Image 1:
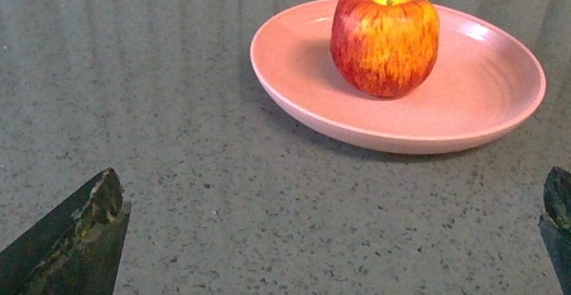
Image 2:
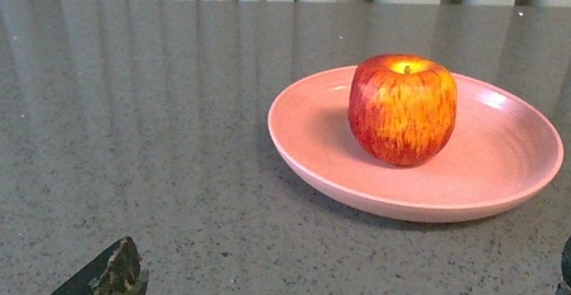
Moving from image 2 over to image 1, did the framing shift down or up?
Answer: down
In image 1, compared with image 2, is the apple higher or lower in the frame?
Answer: higher
